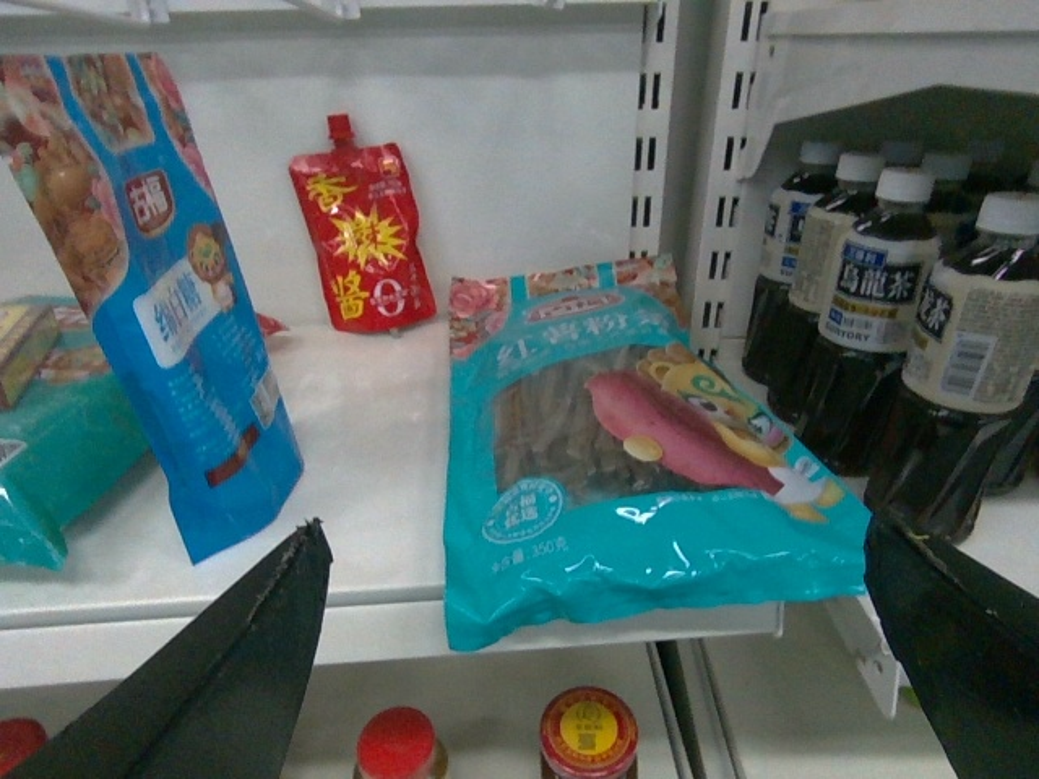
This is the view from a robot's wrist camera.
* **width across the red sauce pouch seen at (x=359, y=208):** 0.091 metres
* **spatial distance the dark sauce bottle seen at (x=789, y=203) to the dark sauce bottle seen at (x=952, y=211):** 0.113 metres
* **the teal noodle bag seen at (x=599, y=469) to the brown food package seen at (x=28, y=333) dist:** 0.355 metres
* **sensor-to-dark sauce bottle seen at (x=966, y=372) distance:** 0.342 metres
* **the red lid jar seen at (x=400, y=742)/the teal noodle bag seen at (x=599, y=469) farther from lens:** the red lid jar
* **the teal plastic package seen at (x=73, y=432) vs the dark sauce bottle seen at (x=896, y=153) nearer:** the teal plastic package
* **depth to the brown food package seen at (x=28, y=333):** 0.392 metres
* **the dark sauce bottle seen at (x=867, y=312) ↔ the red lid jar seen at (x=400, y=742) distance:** 0.400 metres
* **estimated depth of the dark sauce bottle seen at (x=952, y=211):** 0.451 metres
